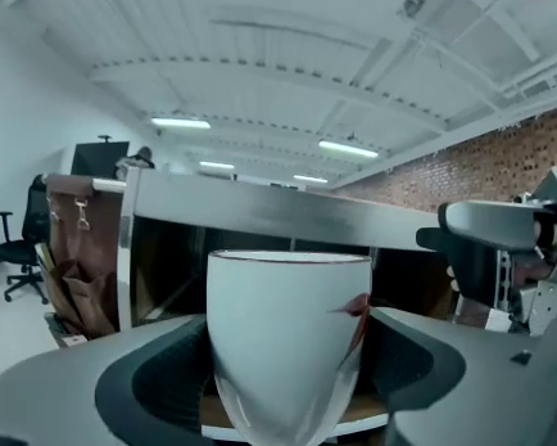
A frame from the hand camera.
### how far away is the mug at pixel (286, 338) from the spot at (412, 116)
348 centimetres

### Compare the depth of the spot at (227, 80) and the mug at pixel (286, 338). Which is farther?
The spot at (227, 80)

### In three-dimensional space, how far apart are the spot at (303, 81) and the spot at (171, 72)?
183 centimetres

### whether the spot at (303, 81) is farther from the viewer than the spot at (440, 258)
Yes

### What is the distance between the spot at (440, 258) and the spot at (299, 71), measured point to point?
270 centimetres

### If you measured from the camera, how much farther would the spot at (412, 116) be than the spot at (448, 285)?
192 centimetres

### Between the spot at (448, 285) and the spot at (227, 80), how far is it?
333 centimetres

